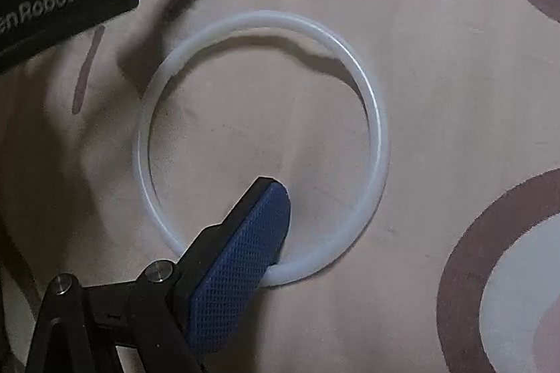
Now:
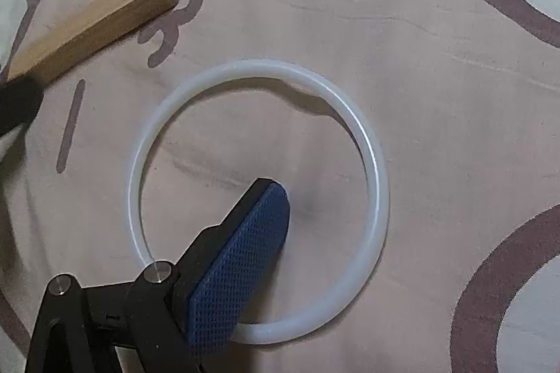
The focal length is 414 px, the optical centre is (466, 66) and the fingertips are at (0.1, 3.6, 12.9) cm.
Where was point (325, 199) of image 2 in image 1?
[327, 153]
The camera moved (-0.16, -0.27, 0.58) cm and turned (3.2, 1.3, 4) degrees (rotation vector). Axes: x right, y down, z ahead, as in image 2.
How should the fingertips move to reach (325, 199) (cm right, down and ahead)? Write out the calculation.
Same point in image 1: (327, 153)
Lens distortion: too large to triangulate
Depth ≈ 9.9 cm
Right of the camera ≈ -3.7 cm
Down from the camera ≈ 3.5 cm
From the fingertips = (right, down, depth) - fingertips = (-3.7, 3.5, 9.9) - (0.1, 3.6, 12.9) = (-3.8, -0.1, -3.0) cm
Between the fingers? maybe
